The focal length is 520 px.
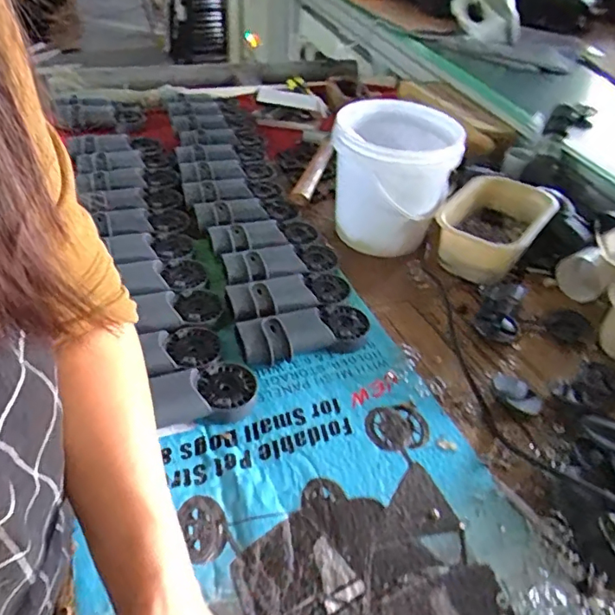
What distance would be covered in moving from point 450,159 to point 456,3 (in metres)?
0.93

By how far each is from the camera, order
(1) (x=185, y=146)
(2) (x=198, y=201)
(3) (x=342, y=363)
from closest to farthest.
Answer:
(3) (x=342, y=363), (2) (x=198, y=201), (1) (x=185, y=146)

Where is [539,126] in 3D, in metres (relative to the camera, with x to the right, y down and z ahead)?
(0.432, -0.337, 0.973)

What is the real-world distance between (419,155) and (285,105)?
1.564ft

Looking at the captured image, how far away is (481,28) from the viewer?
1289 millimetres

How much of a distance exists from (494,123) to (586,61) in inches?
19.41

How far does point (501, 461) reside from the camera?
1.767 feet

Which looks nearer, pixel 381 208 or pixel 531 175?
pixel 381 208

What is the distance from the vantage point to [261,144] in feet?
3.30

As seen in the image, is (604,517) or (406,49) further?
(406,49)

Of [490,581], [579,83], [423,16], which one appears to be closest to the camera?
[490,581]

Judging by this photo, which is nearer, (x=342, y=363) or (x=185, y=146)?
(x=342, y=363)

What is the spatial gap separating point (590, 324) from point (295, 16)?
1.83 metres

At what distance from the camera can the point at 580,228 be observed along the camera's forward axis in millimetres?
826

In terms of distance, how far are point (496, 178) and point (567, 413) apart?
16.52 inches

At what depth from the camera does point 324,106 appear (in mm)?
1101

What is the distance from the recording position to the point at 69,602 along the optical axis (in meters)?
0.40

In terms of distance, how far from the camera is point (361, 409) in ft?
1.88

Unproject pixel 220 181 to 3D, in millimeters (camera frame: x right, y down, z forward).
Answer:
(-142, -206, 849)

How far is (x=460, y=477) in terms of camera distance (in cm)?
51.8

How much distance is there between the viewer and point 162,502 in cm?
28.2

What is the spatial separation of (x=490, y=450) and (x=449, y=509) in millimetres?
91

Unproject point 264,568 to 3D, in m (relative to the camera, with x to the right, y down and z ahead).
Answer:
(-0.037, 0.221, 0.441)
